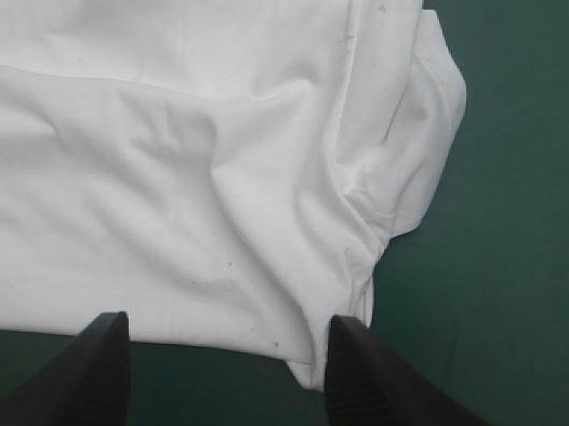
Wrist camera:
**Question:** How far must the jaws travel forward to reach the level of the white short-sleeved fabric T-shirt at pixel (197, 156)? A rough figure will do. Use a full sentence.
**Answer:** In the gripper's forward direction, the gap from the tips to the white short-sleeved fabric T-shirt at pixel (197, 156) measures 23 cm.

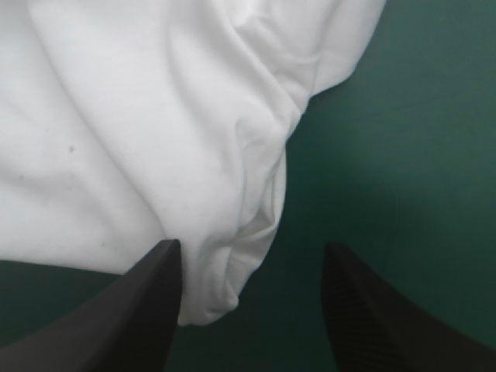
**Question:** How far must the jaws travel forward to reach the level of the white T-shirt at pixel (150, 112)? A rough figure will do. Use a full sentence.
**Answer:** In the gripper's forward direction, the gap from the tips to the white T-shirt at pixel (150, 112) measures 3 cm.

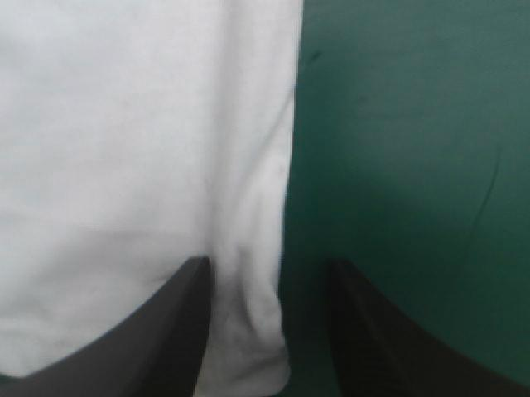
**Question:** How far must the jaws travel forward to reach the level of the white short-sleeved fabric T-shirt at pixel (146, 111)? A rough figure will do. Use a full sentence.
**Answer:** In the gripper's forward direction, the gap from the tips to the white short-sleeved fabric T-shirt at pixel (146, 111) measures 1 cm.

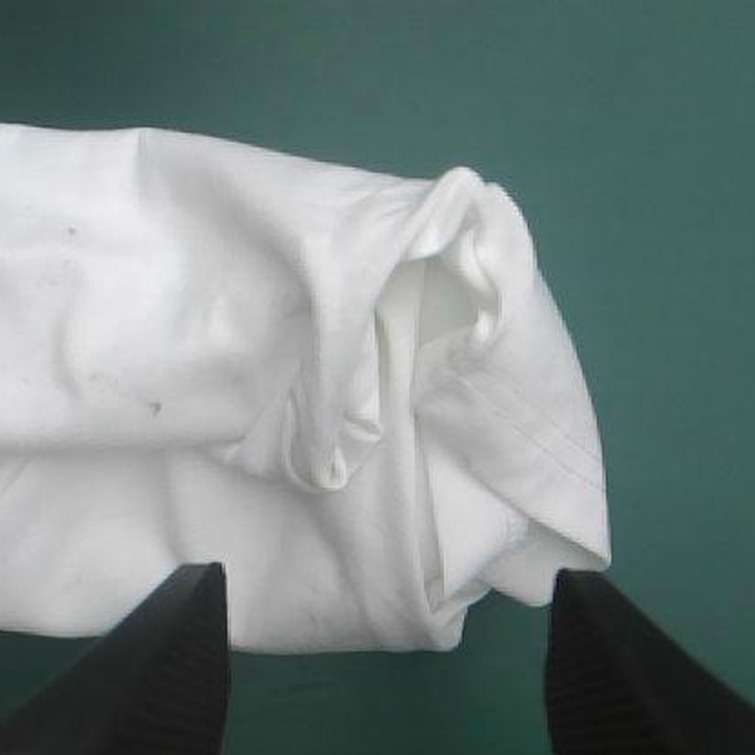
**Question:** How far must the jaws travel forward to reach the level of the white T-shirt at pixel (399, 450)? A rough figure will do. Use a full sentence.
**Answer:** In the gripper's forward direction, the gap from the tips to the white T-shirt at pixel (399, 450) measures 9 cm.

